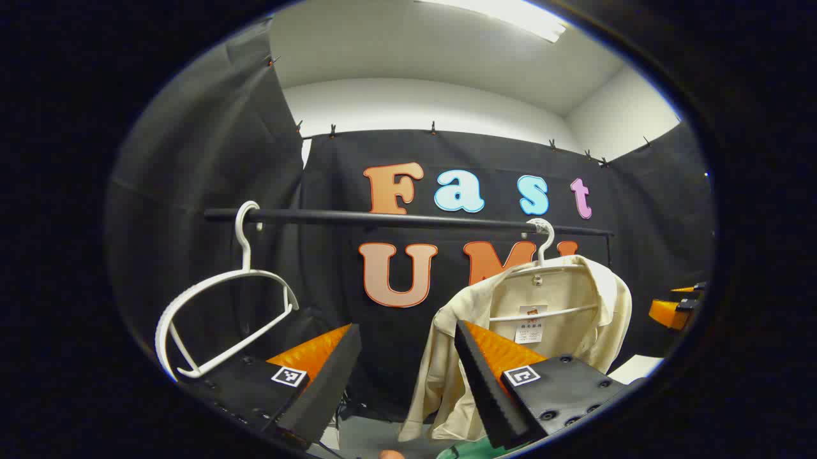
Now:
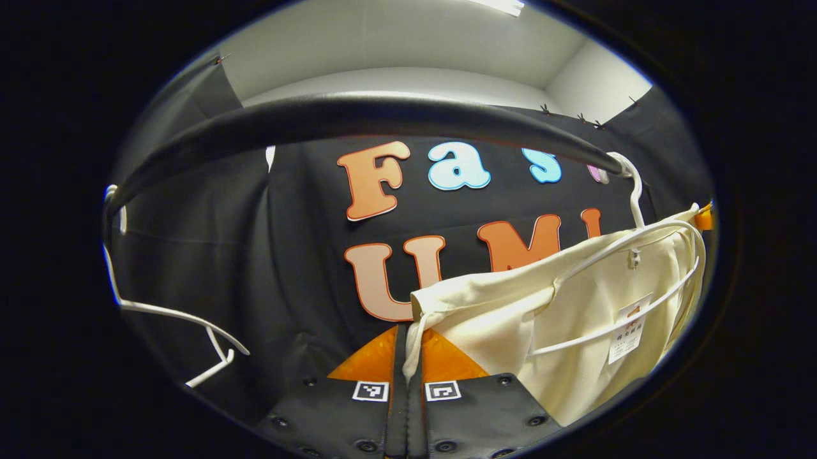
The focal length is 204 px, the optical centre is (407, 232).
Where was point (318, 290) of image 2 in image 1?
[331, 273]
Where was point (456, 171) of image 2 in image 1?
[457, 195]
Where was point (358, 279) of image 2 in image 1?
[366, 269]
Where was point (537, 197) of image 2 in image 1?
[520, 226]
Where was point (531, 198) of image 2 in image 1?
[515, 226]
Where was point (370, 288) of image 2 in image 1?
[374, 278]
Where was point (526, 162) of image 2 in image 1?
[519, 195]
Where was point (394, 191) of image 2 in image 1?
[406, 205]
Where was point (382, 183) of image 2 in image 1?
[397, 197]
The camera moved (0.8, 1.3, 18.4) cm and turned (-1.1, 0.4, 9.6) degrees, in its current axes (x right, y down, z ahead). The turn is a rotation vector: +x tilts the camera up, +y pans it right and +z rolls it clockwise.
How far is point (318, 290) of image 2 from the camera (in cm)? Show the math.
Match in image 1: (331, 273)
Lens distortion: too large to triangulate
Estimated depth ≈ 59.1 cm
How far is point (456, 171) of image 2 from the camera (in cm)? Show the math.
Match in image 1: (457, 195)
Lens distortion: too large to triangulate
Estimated depth ≈ 67.8 cm
